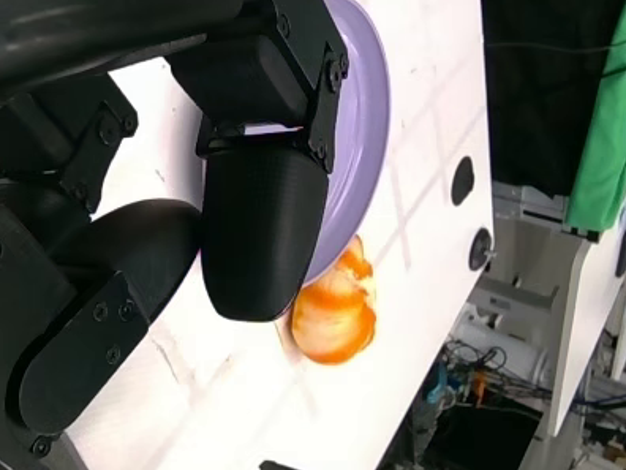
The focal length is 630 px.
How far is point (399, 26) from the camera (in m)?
0.503
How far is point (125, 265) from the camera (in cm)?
10.9
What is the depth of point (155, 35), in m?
0.081
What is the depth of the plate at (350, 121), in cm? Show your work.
True span ≈ 17.0 cm
Edge pixels: (344, 243), (359, 5)
Apparent span = sqrt((359 - 344)^2 + (243 - 5)^2) = 238 px
Depth = focal length * true span / apparent span = 630 * 17.0 / 238 = 45.0 cm
